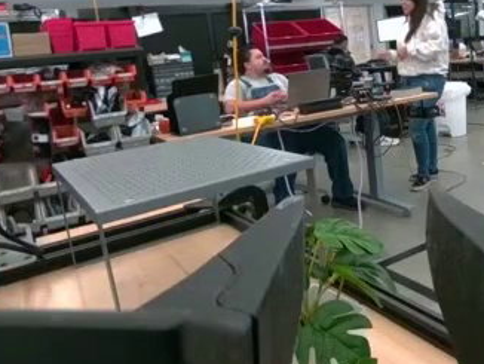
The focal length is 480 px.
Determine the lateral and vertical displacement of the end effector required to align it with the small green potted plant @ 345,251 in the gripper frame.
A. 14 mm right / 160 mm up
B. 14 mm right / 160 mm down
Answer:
B.
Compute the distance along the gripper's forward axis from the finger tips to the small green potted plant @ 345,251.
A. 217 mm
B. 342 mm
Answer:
A.
